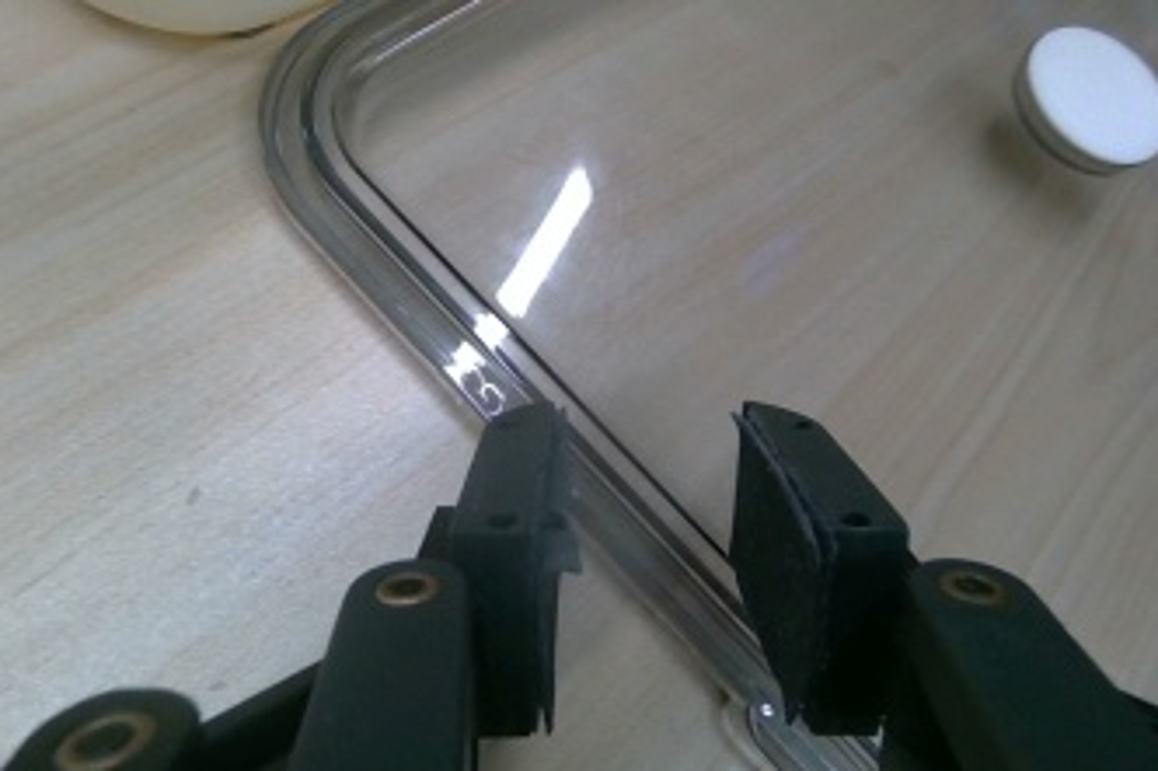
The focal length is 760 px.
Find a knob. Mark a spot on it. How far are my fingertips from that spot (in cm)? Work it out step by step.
Where the fingertips would meet: pixel (640, 469), depth ≈ 11.4 cm
Knob: pixel (1093, 95), depth ≈ 17.1 cm
Forward = object depth − fingertip depth = 17.1 − 11.4 = 5.7 cm
Right of the fingertips ≈ 10.8 cm
Down from the fingertips ≈ -8.1 cm
Distance = √(forward² + right² + down²) = √(5.7² + 10.8² + (-8.1)²) = 14.7 cm
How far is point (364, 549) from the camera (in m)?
0.105
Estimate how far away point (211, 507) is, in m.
0.102
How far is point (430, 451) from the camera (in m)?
0.113
